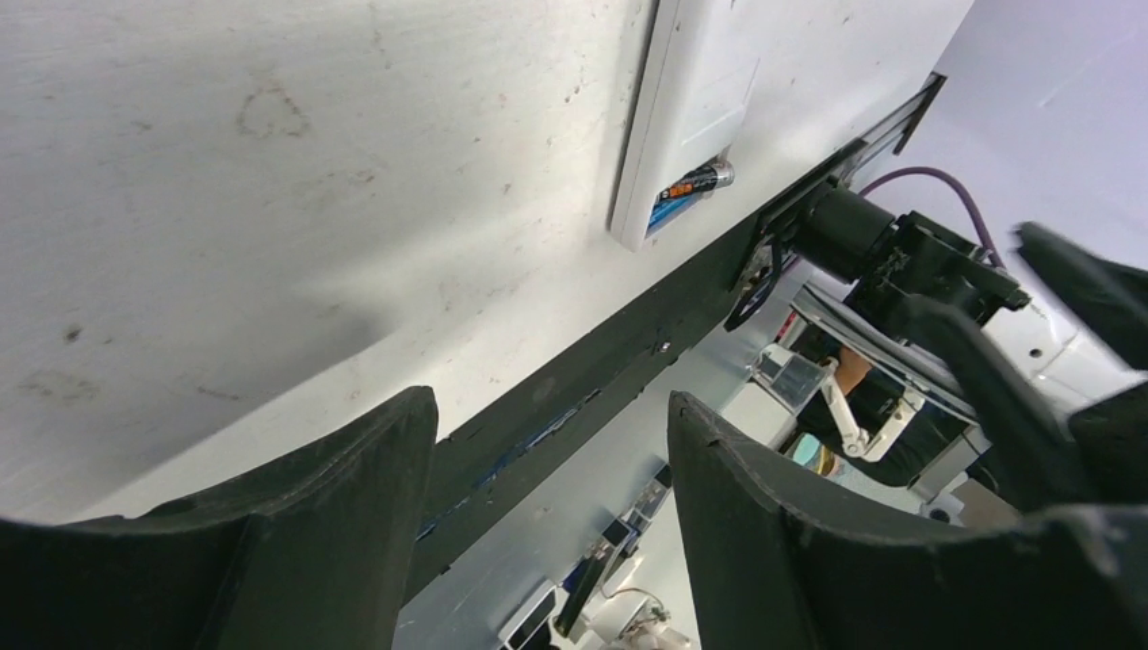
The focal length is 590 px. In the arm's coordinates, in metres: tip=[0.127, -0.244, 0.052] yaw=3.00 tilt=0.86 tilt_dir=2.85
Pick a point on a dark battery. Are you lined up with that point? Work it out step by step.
Dark battery: pixel (711, 176)
Where the gripper would land if lowered vertically: (430, 300)
Gap right in the image ≈ 0.116 m
Gap up in the image ≈ -0.021 m, after correcting for the viewing angle (in raw pixels, the point is above the landing spot)
Image right, in the arm's axes = (cos(yaw), sin(yaw)) = (cos(3.00), sin(3.00)) = (-0.990, 0.141)
Image up, in the arm's axes = (-sin(yaw), cos(yaw)) = (-0.141, -0.990)
Move = gap right × image right + gap up × image up = 0.116 × (-0.990, 0.141) + (-0.021) × (-0.141, -0.990) = (-0.112, 0.037) m
New position = tip + move = (0.127, -0.244) + (-0.112, 0.037) = (0.015, -0.207) m
Length of the move = √((-0.112)² + 0.037²) = 0.118 m
Lined up (within 0.02 m)? 0.118 ≥ 0.02, so no
